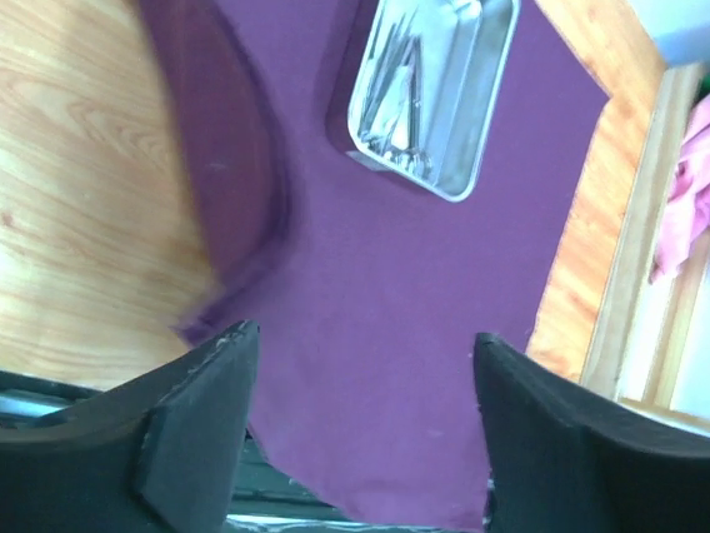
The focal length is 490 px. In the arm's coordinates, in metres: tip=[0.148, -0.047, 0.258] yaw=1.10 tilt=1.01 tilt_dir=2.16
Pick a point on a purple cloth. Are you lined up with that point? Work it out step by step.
Purple cloth: at (386, 285)
Where the gripper would land if lowered vertically: (153, 286)
Gap right in the image ≈ 0.216 m
Gap up in the image ≈ -0.005 m
Image right, in the arm's axes = (cos(yaw), sin(yaw)) = (cos(1.10), sin(1.10)) = (0.454, 0.891)
Image up, in the arm's axes = (-sin(yaw), cos(yaw)) = (-0.891, 0.454)
Move = gap right * image right + gap up * image up = 0.216 * (0.454, 0.891) + (-0.005) * (-0.891, 0.454) = (0.103, 0.190) m
New position = tip + move = (0.148, -0.047) + (0.103, 0.190) = (0.251, 0.143) m
Length of the move = sqrt(0.103^2 + 0.190^2) = 0.216 m
Lined up (within 0.02 m)? 0.216 >= 0.02, so no
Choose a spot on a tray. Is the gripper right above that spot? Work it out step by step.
Tray: at (416, 85)
Where the gripper would land if lowered vertically: (153, 286)
Gap right in the image ≈ 0.242 m
Gap up in the image ≈ 0.192 m
Image right, in the arm's axes = (cos(yaw), sin(yaw)) = (cos(1.10), sin(1.10)) = (0.454, 0.891)
Image up, in the arm's axes = (-sin(yaw), cos(yaw)) = (-0.891, 0.454)
Move = gap right * image right + gap up * image up = 0.242 * (0.454, 0.891) + 0.192 * (-0.891, 0.454) = (-0.061, 0.303) m
New position = tip + move = (0.148, -0.047) + (-0.061, 0.303) = (0.087, 0.256) m
Length of the move = sqrt((-0.061)^2 + 0.303^2) = 0.309 m
Lined up (within 0.02 m)? 0.309 >= 0.02, so no
